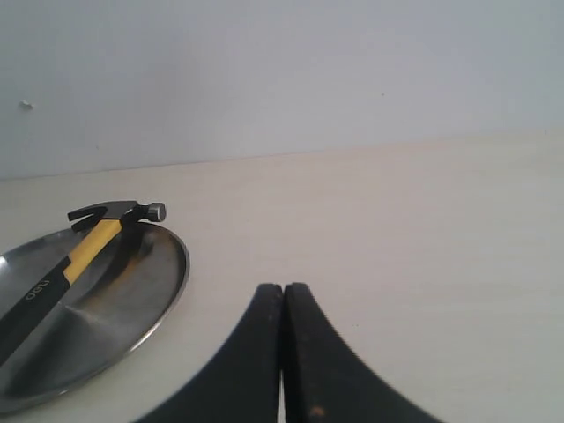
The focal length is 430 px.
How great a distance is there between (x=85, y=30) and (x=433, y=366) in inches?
22.57

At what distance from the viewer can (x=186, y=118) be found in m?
0.65

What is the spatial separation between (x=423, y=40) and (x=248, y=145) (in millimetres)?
289

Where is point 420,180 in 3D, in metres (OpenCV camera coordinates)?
(0.182, -0.018, 0.566)

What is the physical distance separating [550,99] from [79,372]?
66.4 cm

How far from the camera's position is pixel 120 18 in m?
0.58

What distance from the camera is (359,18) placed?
0.56 meters

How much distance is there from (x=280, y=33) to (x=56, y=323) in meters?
0.43

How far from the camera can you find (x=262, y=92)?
62.6cm

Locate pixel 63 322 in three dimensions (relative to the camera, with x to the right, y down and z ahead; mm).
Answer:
(-203, 120, 409)

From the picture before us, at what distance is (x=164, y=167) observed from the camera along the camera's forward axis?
70.1 cm

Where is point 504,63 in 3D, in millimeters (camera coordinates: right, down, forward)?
(301, -177, 590)

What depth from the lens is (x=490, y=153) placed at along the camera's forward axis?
60.5cm

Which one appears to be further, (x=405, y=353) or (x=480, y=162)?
(x=480, y=162)

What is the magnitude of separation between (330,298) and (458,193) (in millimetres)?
232

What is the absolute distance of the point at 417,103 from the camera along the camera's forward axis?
2.059ft

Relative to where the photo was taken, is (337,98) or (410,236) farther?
(337,98)

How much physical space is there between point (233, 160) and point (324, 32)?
239 millimetres

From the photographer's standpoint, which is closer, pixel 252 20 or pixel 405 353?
pixel 405 353

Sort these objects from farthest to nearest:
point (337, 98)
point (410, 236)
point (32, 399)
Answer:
point (337, 98)
point (410, 236)
point (32, 399)

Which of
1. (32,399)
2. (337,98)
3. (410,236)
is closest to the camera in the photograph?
(32,399)

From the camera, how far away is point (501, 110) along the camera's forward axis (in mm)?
630

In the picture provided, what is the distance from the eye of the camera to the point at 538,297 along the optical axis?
0.37m
